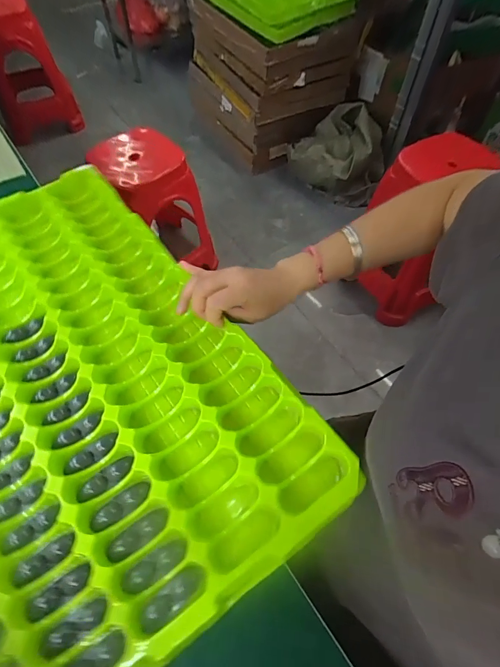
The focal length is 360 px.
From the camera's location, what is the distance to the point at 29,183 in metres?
0.665

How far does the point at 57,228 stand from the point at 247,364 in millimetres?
336

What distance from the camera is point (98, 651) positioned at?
0.836 feet

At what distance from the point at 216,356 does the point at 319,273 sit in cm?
15.1

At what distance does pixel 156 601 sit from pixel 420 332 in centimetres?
131.9

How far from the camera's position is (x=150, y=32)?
238.9cm

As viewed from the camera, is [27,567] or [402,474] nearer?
[402,474]

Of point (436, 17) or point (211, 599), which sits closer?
point (211, 599)

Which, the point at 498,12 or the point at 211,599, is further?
the point at 498,12

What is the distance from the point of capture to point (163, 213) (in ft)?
5.066

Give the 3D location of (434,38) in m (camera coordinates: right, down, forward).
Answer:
(0.603, -0.942, 1.364)

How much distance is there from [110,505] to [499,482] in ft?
1.009

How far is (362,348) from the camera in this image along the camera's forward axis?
1344mm

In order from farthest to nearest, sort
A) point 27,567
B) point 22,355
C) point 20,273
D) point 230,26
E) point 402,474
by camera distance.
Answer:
point 230,26 > point 20,273 > point 22,355 > point 27,567 > point 402,474

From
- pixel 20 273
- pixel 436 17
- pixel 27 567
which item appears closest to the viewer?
pixel 27 567

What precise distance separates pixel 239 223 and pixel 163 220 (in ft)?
1.054

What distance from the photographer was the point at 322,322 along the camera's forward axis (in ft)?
4.427

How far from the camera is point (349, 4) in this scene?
4.976ft

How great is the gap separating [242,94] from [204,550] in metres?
1.768

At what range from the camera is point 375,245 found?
439 mm

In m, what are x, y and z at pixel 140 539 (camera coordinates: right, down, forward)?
(-0.099, 0.188, 0.303)

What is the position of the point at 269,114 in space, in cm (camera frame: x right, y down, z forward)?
(7.7, -86.4, 163.0)

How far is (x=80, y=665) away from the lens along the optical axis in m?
0.250
